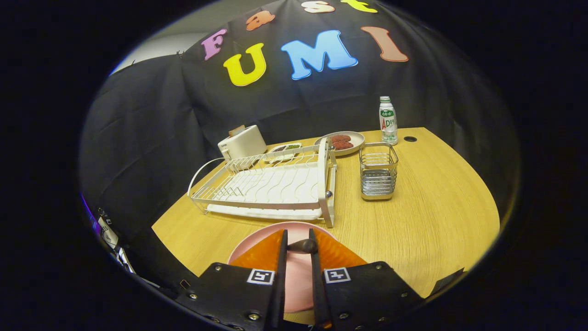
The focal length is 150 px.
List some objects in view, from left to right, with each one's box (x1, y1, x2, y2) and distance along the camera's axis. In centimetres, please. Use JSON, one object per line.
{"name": "white dish rack", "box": [187, 137, 337, 228], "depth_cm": 40.5}
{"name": "white toaster", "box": [218, 125, 267, 169], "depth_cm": 65.1}
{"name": "white round plate", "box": [314, 131, 365, 157], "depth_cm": 56.8}
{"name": "brown meat", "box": [333, 141, 354, 150], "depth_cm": 54.2}
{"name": "metal wire basket", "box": [359, 142, 399, 200], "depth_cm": 40.2}
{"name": "white green bottle", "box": [379, 96, 398, 145], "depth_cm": 42.4}

